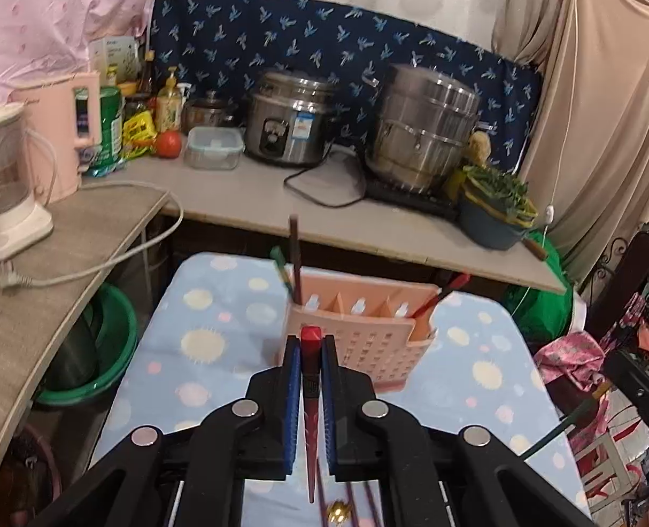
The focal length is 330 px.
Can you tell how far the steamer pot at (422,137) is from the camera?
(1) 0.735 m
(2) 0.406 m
(1)
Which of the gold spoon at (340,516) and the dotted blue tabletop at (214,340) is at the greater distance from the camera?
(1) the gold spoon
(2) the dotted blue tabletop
(2)
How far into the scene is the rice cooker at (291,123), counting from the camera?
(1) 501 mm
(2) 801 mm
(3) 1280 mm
(2)
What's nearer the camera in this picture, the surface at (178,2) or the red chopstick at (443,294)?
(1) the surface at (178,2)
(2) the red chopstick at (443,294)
(2)
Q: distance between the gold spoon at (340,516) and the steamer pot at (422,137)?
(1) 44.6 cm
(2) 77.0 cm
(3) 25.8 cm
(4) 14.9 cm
(2)
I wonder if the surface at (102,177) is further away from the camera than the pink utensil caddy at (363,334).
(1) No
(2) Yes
(2)
